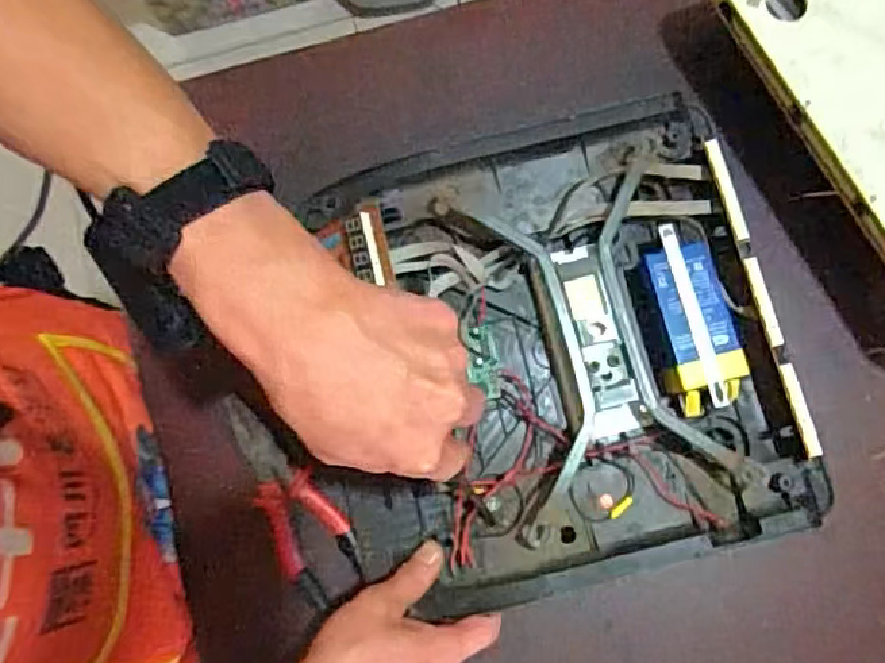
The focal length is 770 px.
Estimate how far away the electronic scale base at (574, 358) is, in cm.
56.1
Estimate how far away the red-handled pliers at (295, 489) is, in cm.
56.5
